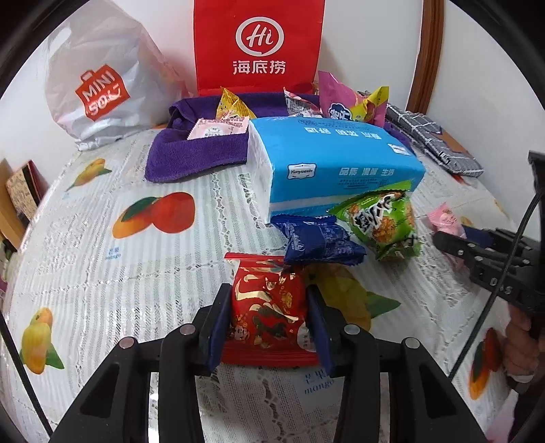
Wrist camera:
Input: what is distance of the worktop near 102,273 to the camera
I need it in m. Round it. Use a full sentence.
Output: Relative to the camera, the worktop near 102,273 sits at a depth of 0.12 meters.
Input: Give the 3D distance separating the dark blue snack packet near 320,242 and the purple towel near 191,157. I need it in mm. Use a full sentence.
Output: The Euclidean distance from the dark blue snack packet near 320,242 to the purple towel near 191,157 measures 147 millimeters.
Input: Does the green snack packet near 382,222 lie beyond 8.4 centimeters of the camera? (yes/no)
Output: yes
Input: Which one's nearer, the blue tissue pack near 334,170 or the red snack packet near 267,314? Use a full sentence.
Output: Checking the blue tissue pack near 334,170 against the red snack packet near 267,314, the one with less depth is the red snack packet.
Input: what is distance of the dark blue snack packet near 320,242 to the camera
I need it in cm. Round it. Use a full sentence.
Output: In camera coordinates, the dark blue snack packet near 320,242 has a depth of 12 centimeters.
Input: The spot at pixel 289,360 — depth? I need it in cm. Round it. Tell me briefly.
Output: The spot at pixel 289,360 sits 9 centimeters from the camera.
